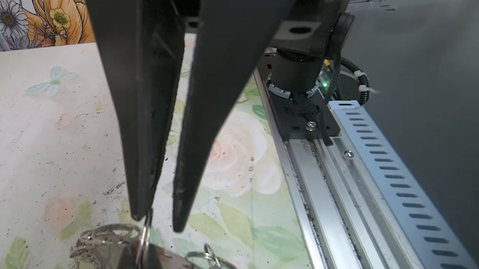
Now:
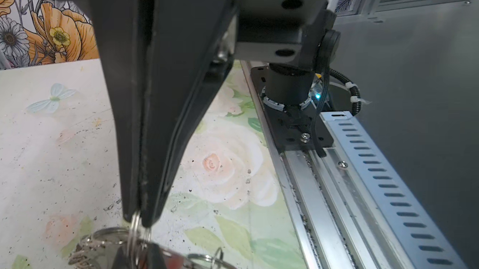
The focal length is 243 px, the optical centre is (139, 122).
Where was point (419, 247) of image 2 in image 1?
[424, 238]
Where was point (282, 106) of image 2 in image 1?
[288, 93]
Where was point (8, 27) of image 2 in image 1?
[7, 7]
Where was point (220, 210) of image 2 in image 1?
[222, 196]
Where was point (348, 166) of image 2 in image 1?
[354, 156]
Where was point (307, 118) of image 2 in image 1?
[314, 106]
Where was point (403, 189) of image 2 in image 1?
[410, 180]
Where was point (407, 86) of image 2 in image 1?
[417, 77]
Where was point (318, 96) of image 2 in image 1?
[325, 84]
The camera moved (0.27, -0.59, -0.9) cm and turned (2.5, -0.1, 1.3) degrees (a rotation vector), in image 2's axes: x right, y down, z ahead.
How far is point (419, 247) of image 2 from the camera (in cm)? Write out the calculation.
Match in image 1: (424, 238)
Lens distortion: small, but non-square pixels can throw off triangulation
Estimated depth ≈ 23.4 cm
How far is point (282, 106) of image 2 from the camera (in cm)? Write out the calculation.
Match in image 1: (288, 93)
Lens distortion: small
Corrected for the turn = (288, 93) rotated by (-2.5, 0.1, -1.3) degrees = (287, 100)
Parallax in y = 100 - 106 = -6 px, too small to triangulate
Estimated depth ≈ 37.9 cm
